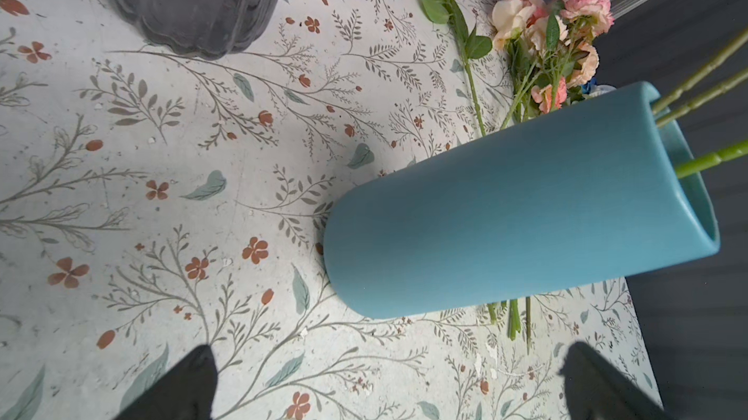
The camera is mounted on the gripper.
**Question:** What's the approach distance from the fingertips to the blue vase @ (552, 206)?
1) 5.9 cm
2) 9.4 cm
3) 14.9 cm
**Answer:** 1

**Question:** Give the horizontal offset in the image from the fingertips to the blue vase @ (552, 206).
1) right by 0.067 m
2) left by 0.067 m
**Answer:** 1

